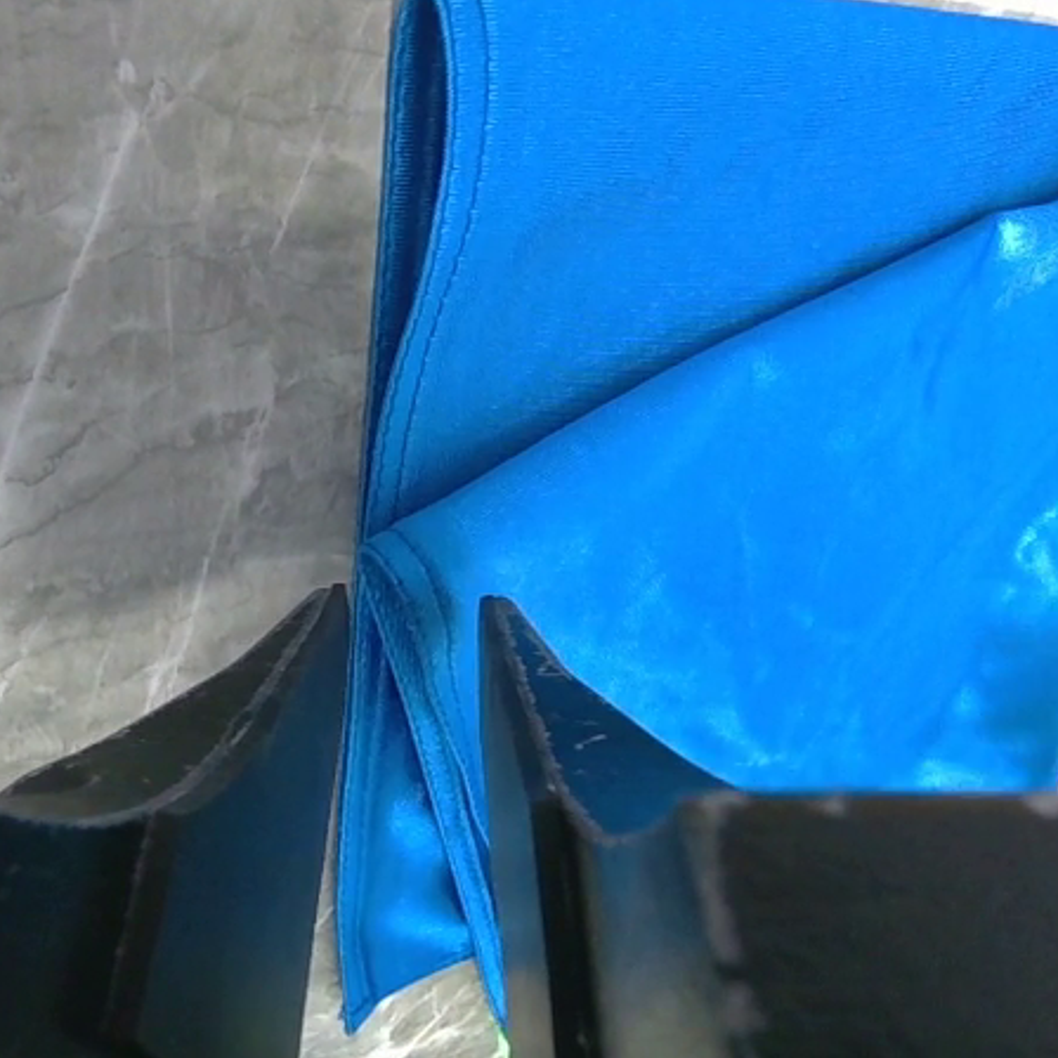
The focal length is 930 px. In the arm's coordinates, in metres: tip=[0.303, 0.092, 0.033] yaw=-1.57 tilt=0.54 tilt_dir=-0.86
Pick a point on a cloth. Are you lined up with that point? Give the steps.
Cloth: at (789, 362)
Where the gripper would land: (379, 565)
Error right in the picture ≈ 0.091 m
Error up in the picture ≈ 0.021 m
Picture right, in the arm's axes = (cos(yaw), sin(yaw)) = (cos(-1.57), sin(-1.57)) = (0.001, -1.000)
Picture up, in the arm's axes = (-sin(yaw), cos(yaw)) = (1.000, 0.001)
Move = error right * picture right + error up * picture up = 0.091 * (0.001, -1.000) + 0.021 * (1.000, 0.001) = (0.021, -0.091) m
Target = tip + move = (0.303, 0.092) + (0.021, -0.091) = (0.324, 0.001) m
Distance to move = sqrt(0.021^2 + (-0.091)^2) = 0.093 m
Lined up (within 0.02 m)? 0.093 >= 0.02, so no
